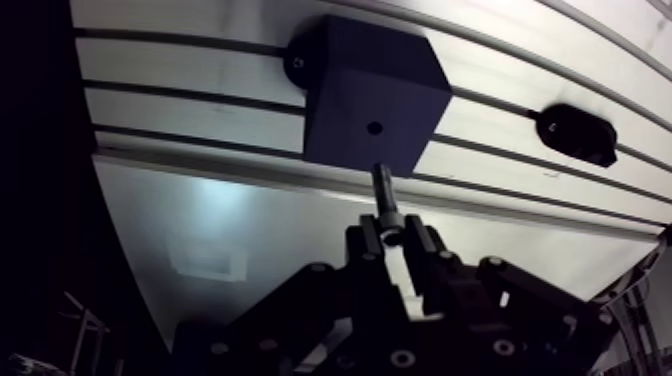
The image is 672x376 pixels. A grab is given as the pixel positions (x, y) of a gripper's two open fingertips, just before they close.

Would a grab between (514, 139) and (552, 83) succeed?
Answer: No

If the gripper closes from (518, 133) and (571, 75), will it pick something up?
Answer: No

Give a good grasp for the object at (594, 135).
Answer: [[558, 157], [607, 105]]

